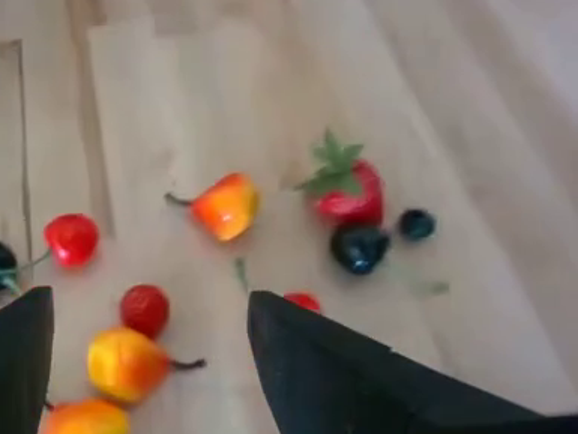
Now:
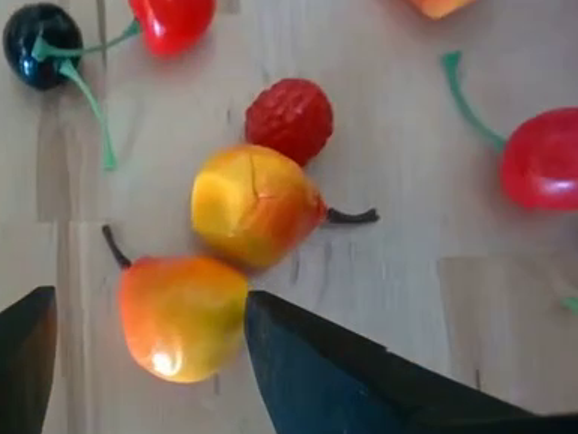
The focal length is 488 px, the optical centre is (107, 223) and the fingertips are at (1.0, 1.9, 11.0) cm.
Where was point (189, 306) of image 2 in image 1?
[88, 432]
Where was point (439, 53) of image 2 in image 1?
[232, 258]
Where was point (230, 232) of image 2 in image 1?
[110, 383]
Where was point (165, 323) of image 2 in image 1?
out of view
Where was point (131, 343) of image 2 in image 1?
out of view
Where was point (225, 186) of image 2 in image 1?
[104, 355]
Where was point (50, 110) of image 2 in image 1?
out of view
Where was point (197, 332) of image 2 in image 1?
out of view
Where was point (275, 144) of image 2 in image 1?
[134, 325]
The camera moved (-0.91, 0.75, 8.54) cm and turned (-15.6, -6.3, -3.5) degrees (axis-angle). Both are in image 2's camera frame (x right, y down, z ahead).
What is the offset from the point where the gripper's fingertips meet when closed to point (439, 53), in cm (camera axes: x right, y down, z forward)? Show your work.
Match in image 1: (232, 258)
Lens distortion: small
Corrected for the turn = (232, 258) rotated by (15.6, 6.3, 3.5) degrees = (296, 132)
Parallax in x = 296 - 439 = -143 px
Pixels from centre = 296 - 107 = 189 px
Depth = (focal length * move right - pixels from centre * move ahead) / parallax = (488 * (-0.91) - 189 * 8.54) / (-143) = (-444.08 - 1614.06) / (-143) = -2058.14 / (-143) = 14.4 cm
Right of the camera = (x - centre x) * depth / focal length = (439 - 107) * 14.4 / 488 = 9.8 cm
Down from the camera = (y - centre y) * depth / focal length = (53 - 223) * 14.4 / 488 = -5.0 cm
Offset = (right, down, depth) - fingertips = (9.8, -5.0, 14.4) - (1.0, 1.9, 11.0) = (8.8, -6.9, 3.4) cm
Between the fingers? no
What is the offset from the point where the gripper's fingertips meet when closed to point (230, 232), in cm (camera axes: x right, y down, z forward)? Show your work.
Match in image 1: (110, 383)
Lens distortion: small
Corrected for the turn = (110, 383) rotated by (15.6, 6.3, 3.5) degrees = (157, 247)
Parallax in x = 157 - 230 = -73 px
Pixels from centre = 157 - 107 = 50 px
Depth = (focal length * move right - pixels from centre * move ahead) / parallax = (488 * (-0.91) - 50 * 8.54) / (-73) = (-444.08 - 427) / (-73) = -871.08 / (-73) = 11.9 cm
Right of the camera = (x - centre x) * depth / focal length = (230 - 107) * 11.9 / 488 = 3.0 cm
Down from the camera = (y - centre y) * depth / focal length = (232 - 223) * 11.9 / 488 = 0.2 cm
Offset = (right, down, depth) - fingertips = (3.0, 0.2, 11.9) - (1.0, 1.9, 11.0) = (2.0, -1.7, 0.9) cm
Between the fingers? maybe
